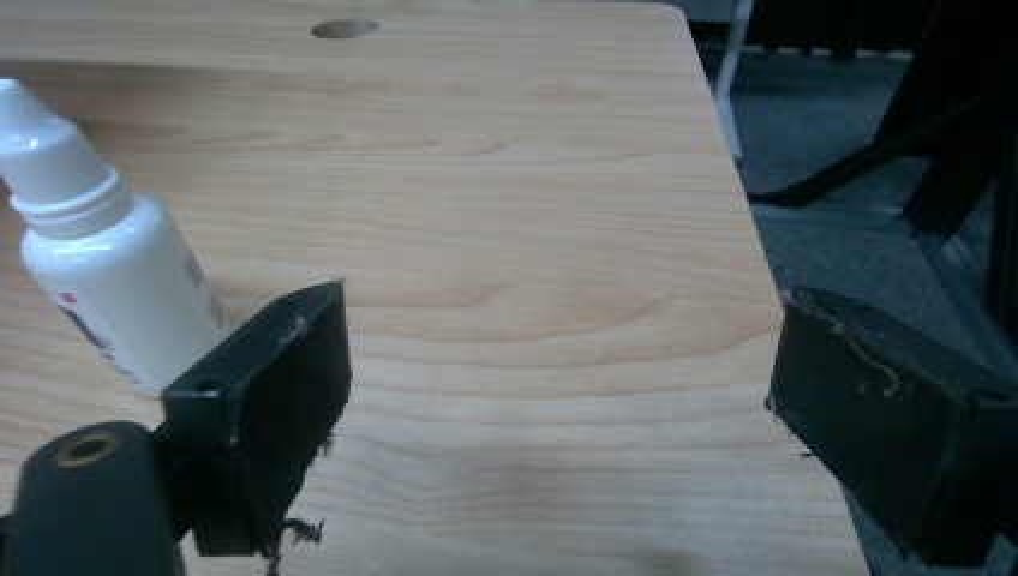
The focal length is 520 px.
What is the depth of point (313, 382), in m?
0.081
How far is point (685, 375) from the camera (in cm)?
15.0
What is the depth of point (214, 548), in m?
0.067
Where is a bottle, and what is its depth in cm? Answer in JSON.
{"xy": [114, 258], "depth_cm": 11.9}
